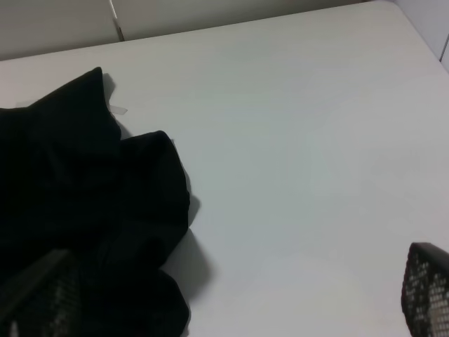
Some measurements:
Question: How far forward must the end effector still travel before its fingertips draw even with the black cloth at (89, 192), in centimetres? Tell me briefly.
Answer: 32.0cm ahead.

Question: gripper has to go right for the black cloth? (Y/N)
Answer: N.

